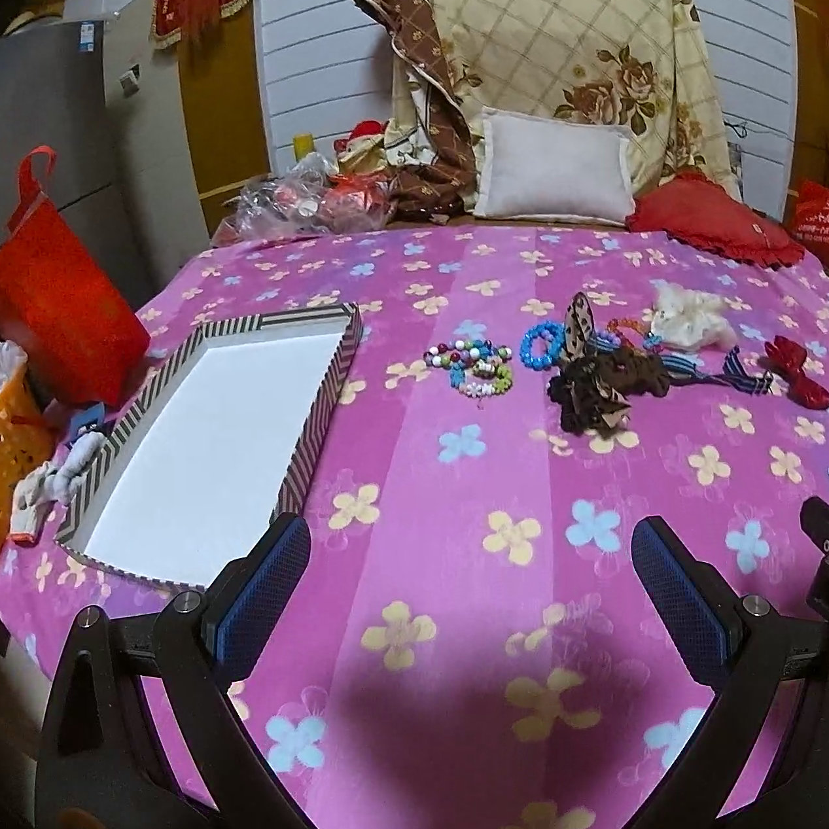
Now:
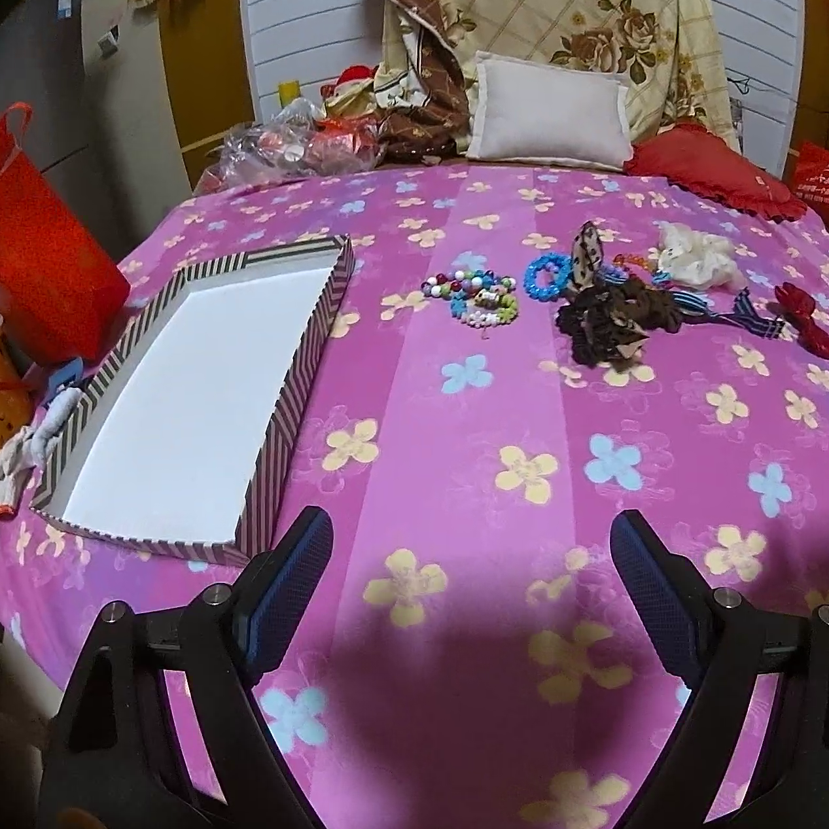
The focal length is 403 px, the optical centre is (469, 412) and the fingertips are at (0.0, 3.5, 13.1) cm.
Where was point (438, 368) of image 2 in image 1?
[436, 437]
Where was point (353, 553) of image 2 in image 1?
[354, 603]
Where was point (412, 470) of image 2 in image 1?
[409, 532]
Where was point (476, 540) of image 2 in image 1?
[463, 596]
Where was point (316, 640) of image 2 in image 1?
[318, 676]
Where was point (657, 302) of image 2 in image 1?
[644, 369]
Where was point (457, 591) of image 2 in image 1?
[444, 639]
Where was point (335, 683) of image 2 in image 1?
[333, 714]
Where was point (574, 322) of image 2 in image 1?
[565, 392]
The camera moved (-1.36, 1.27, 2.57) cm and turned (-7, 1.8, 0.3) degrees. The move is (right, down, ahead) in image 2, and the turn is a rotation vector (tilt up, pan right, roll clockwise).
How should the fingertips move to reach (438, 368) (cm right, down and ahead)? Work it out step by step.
Same point in image 1: (436, 437)
Lens distortion: small
With the camera's turn undone = (436, 437) rotated by (7, -1.8, -0.3) degrees = (423, 388)
Shift in y = 388 − 368 = 20 px
Pixels from centre = 388 − 412 = -24 px
Depth = (focal length × move down − pixels from centre × move ahead) ÷ shift = (403 × 1.27 − (-24) × 2.57) ÷ 20 = (511.81 − (-61.68)) ÷ 20 = 573.49 ÷ 20 = 28.7 cm
Right of the camera = (x − centre x) × depth ÷ focal length = (438 − 469) × 28.7 ÷ 403 = -2.2 cm
Down from the camera = (y − centre y) × depth ÷ focal length = (368 − 412) × 28.7 ÷ 403 = -3.1 cm
Offset = (right, down, depth) − fingertips = (-2.2, -3.1, 28.7) − (0.0, 3.5, 13.1) = (-2.2, -6.6, 15.6) cm
Between the fingers? no
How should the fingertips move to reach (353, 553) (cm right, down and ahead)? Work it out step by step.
Same point in image 1: (354, 603)
Lens distortion: too large to triangulate
Depth ≈ 19.5 cm
Right of the camera ≈ -6.1 cm
Down from the camera ≈ 7.3 cm
Offset = (right, down, depth) − fingertips = (-6.1, 7.3, 19.5) − (0.0, 3.5, 13.1) = (-6.1, 3.8, 6.4) cm
Between the fingers? no
